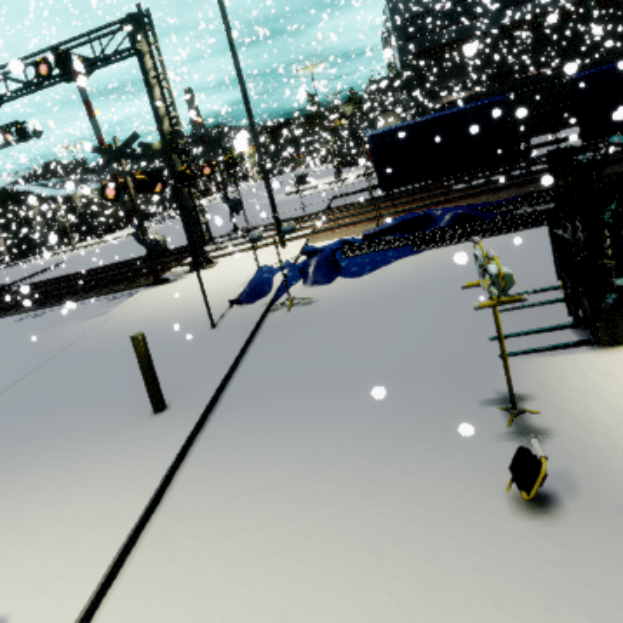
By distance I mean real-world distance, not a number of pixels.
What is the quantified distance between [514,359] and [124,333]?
874 centimetres

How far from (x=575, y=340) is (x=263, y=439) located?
4081 mm

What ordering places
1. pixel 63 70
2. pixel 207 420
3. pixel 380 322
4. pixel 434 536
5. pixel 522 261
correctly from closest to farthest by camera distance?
1. pixel 434 536
2. pixel 207 420
3. pixel 380 322
4. pixel 522 261
5. pixel 63 70

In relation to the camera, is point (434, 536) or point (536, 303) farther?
point (536, 303)

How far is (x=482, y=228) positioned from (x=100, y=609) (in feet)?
40.8

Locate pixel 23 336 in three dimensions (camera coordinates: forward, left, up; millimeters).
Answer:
(16657, 9247, -820)

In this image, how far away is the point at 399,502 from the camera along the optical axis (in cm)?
515

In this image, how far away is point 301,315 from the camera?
11.4m

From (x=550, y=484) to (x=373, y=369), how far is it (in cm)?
324

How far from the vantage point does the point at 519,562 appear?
14.1ft

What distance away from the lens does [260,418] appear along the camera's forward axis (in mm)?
7274

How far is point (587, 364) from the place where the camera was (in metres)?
6.93

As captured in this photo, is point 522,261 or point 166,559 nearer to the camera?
point 166,559

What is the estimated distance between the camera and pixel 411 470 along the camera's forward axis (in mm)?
5573

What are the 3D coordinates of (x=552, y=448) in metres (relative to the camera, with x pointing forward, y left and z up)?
(5.53, -2.08, -1.19)

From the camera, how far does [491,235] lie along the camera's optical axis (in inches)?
557

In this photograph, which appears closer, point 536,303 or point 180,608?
point 180,608

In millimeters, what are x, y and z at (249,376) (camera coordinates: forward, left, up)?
(8775, 1024, -1002)

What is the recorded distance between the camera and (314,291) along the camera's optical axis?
42.9 feet

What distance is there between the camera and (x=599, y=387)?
252 inches

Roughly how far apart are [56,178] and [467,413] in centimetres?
6868

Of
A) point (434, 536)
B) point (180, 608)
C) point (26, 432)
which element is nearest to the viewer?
point (180, 608)

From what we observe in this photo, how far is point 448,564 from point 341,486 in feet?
4.46
